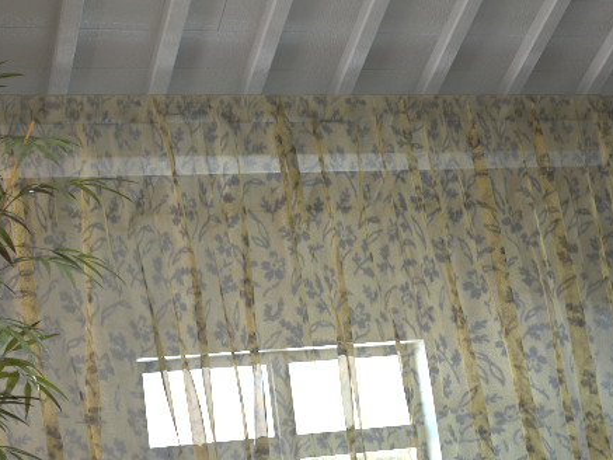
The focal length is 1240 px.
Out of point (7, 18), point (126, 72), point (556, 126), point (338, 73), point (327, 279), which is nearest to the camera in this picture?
point (7, 18)

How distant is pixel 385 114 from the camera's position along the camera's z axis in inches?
431

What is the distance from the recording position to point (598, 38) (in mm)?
5855

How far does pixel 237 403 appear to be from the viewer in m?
10.5

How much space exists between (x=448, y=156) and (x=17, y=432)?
14.4 feet

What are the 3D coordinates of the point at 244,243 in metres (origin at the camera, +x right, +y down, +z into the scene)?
(-0.74, 0.16, 14.87)

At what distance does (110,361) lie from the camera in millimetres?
9744

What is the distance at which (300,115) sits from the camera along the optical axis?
36.1 ft

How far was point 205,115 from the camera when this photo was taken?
11.0 meters

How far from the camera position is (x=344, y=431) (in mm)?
10416

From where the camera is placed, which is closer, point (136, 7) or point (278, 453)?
point (136, 7)

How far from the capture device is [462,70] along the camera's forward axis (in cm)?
575

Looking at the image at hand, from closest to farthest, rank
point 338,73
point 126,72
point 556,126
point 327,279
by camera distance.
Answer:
point 126,72 → point 338,73 → point 327,279 → point 556,126

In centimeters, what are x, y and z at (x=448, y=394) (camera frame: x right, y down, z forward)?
(117, 137, 1045)

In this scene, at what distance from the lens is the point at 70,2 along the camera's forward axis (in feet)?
15.4

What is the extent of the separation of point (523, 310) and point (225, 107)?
10.2 ft

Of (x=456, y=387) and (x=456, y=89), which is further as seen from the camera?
(x=456, y=387)

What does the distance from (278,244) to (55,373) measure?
2240mm

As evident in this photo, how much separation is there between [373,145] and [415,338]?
1.75 metres

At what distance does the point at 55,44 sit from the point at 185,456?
6.21 meters

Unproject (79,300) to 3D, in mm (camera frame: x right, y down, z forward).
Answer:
(-1990, 620, 10769)

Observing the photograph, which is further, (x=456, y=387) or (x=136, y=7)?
(x=456, y=387)

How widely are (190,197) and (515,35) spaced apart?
556cm
